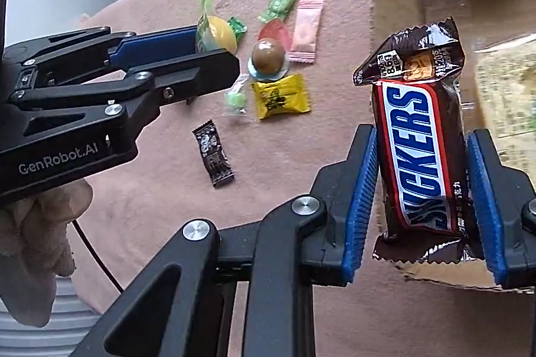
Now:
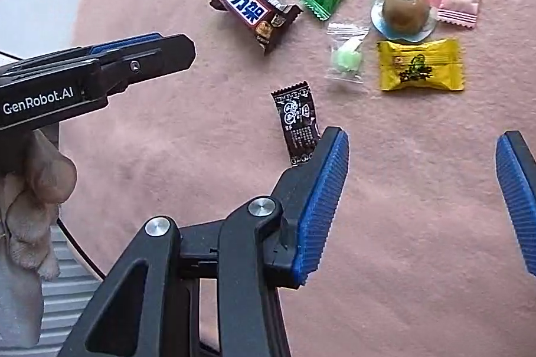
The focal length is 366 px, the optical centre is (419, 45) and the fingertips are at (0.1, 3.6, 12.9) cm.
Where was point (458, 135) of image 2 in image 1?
[309, 146]
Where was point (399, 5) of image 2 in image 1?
[260, 54]
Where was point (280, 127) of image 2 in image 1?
[201, 156]
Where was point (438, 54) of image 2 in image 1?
[288, 86]
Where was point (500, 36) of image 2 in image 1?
[333, 66]
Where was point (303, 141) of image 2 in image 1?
[215, 164]
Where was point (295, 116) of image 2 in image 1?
[208, 146]
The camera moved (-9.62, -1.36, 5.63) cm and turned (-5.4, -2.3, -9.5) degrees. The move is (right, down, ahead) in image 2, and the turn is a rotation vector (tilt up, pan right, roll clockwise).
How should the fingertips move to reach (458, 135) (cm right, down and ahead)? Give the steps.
Same point in image 1: (309, 146)
Lens distortion: too large to triangulate
Depth ≈ 19.2 cm
Right of the camera = (x − centre x) × depth / focal length = (458 − 419) × 19.2 / 366 = 2.0 cm
Down from the camera = (y − centre y) × depth / focal length = (135 − 45) × 19.2 / 366 = 4.7 cm
Offset = (right, down, depth) − fingertips = (2.0, 4.7, 19.2) − (0.1, 3.6, 12.9) = (1.9, 1.1, 6.3) cm
Between the fingers? no
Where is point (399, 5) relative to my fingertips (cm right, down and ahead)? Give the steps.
Same point in image 1: (260, 54)
Lens distortion: too large to triangulate
Depth ≈ 20.3 cm
Right of the camera = (x − centre x) × depth / focal length = (399 − 419) × 20.3 / 366 = -1.1 cm
Down from the camera = (y − centre y) × depth / focal length = (5 − 45) × 20.3 / 366 = -2.2 cm
Offset = (right, down, depth) − fingertips = (-1.1, -2.2, 20.3) − (0.1, 3.6, 12.9) = (-1.2, -5.8, 7.4) cm
Between the fingers? no
